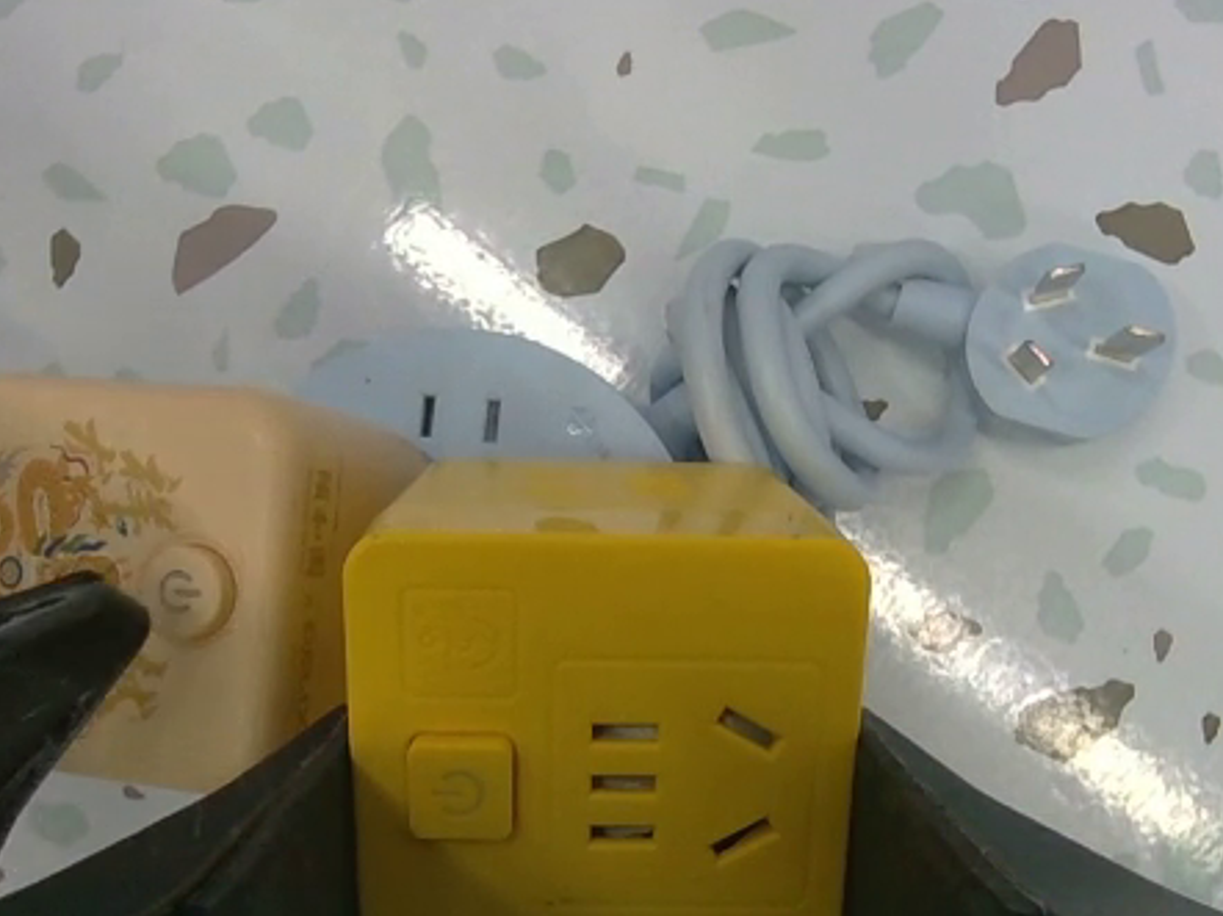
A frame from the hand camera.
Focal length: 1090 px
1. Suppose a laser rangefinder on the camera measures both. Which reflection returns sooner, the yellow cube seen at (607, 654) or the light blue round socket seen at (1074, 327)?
the yellow cube
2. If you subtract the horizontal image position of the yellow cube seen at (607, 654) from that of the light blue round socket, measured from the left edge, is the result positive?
yes
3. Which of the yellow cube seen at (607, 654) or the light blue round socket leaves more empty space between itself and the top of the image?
the yellow cube
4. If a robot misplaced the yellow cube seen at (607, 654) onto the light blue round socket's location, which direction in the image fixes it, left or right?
left
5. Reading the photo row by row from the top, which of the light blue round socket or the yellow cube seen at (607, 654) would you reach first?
the light blue round socket
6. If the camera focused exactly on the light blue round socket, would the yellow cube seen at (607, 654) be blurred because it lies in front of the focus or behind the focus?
in front of the focus
